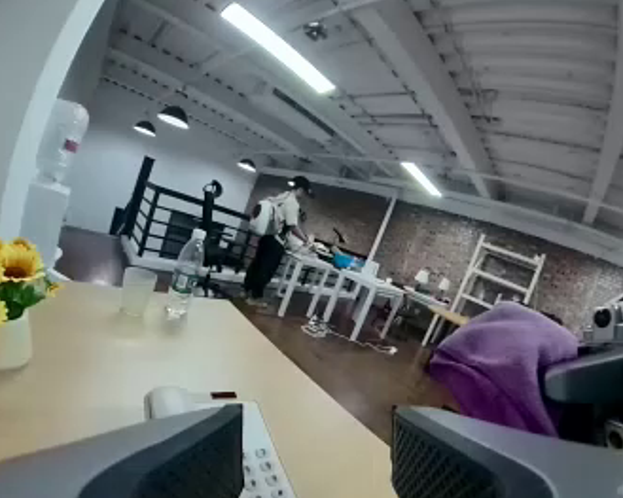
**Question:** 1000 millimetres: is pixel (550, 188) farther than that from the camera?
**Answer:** yes

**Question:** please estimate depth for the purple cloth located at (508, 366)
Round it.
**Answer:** 15 centimetres

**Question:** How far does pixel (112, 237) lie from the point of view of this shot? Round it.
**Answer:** 394 centimetres

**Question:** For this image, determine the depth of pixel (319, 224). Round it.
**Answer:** 639 centimetres

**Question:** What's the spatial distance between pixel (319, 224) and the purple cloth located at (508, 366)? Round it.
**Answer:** 627 centimetres

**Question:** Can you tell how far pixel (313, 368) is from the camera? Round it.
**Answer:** 245 centimetres

